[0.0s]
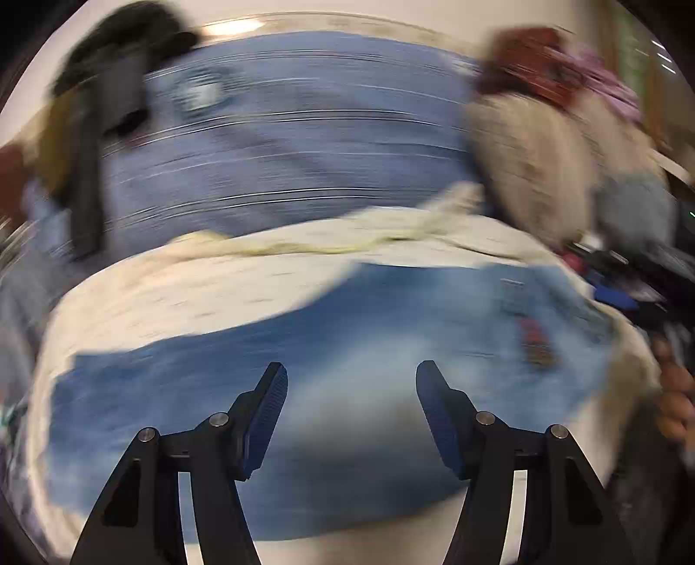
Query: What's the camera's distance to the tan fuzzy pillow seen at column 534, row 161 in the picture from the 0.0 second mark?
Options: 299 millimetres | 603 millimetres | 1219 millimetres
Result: 299 millimetres
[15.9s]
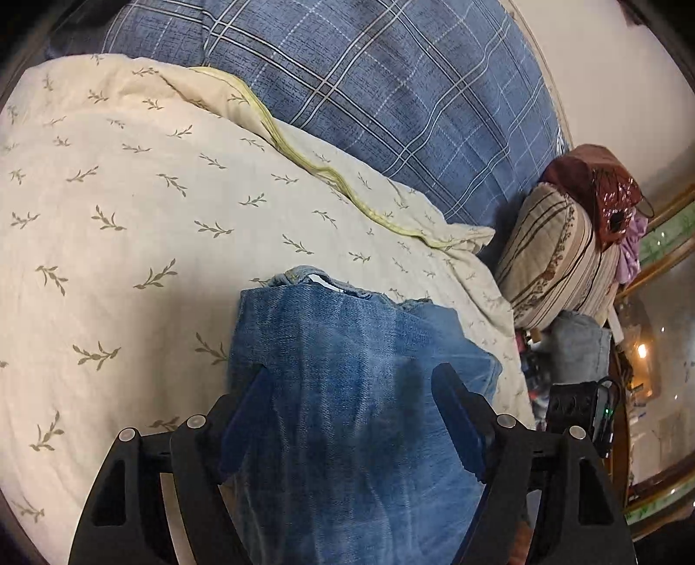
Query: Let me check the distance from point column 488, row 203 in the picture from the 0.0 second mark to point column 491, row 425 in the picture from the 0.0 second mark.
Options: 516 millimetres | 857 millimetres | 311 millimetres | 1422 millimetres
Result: 516 millimetres
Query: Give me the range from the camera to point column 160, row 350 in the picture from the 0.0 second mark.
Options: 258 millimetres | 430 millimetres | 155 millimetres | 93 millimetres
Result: 258 millimetres
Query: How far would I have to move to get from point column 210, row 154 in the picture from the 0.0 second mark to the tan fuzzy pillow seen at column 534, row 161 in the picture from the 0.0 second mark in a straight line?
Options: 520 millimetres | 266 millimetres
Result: 520 millimetres
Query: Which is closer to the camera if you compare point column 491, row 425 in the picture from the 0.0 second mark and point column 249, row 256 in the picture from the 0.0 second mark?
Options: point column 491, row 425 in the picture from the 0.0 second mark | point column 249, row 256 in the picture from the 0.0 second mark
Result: point column 491, row 425 in the picture from the 0.0 second mark
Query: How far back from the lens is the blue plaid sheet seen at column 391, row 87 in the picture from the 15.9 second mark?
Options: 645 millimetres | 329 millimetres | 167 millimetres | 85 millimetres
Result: 329 millimetres
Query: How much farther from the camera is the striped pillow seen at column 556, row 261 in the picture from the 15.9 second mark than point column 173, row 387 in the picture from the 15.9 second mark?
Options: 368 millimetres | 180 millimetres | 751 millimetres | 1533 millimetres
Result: 368 millimetres
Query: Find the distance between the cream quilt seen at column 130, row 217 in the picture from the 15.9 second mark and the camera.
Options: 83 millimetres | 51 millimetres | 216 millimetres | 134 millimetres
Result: 134 millimetres
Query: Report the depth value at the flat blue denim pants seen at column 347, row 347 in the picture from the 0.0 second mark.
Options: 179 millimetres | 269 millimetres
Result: 269 millimetres
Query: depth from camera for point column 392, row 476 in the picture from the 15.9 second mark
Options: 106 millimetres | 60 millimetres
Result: 106 millimetres
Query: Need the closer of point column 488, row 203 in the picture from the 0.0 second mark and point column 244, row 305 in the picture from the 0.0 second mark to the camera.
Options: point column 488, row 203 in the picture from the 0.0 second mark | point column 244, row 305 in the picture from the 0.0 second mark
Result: point column 244, row 305 in the picture from the 0.0 second mark
